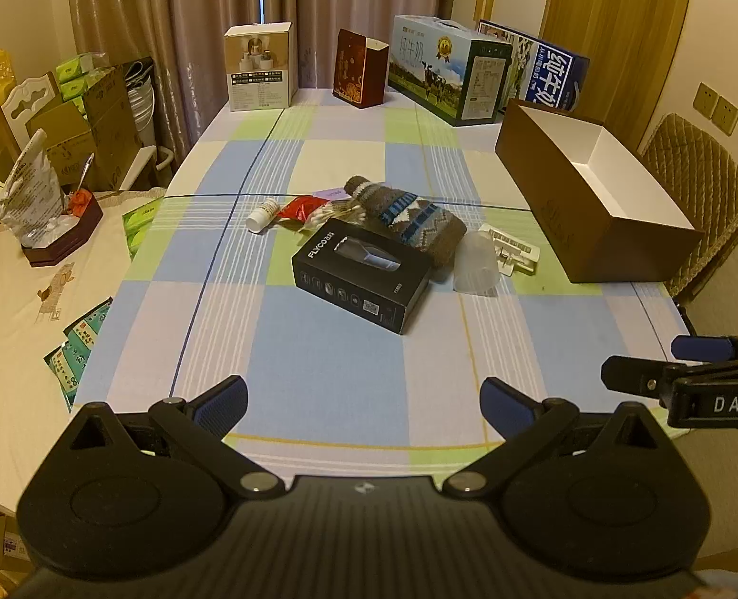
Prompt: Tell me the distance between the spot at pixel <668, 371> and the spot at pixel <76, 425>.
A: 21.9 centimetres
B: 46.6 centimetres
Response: A

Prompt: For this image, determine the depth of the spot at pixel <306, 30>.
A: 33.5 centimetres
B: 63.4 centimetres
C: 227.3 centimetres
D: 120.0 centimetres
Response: D

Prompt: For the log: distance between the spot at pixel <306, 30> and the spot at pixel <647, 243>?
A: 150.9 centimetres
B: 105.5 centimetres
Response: A

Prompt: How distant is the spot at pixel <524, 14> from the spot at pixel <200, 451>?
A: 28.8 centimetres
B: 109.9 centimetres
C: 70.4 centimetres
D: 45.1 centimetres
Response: B

